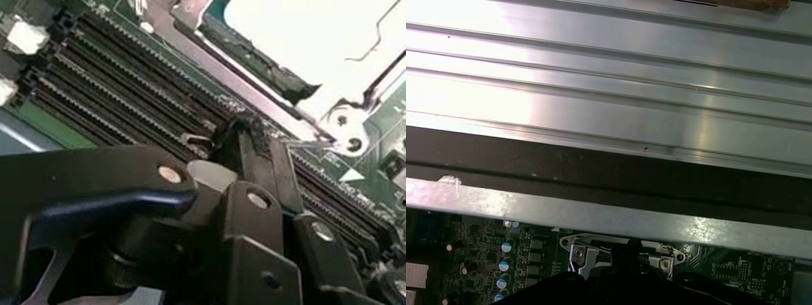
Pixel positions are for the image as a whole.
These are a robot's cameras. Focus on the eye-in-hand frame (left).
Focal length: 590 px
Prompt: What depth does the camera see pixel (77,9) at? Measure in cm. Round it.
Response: The camera is 18 centimeters from pixel (77,9).

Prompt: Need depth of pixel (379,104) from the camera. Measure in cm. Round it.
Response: Close to 19 centimeters.

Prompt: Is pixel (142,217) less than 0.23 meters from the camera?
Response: Yes.

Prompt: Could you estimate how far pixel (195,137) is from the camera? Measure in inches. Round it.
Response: 8 inches or so.

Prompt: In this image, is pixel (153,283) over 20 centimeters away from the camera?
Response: No.

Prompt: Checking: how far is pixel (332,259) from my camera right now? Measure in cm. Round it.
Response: It's 12 centimeters away.

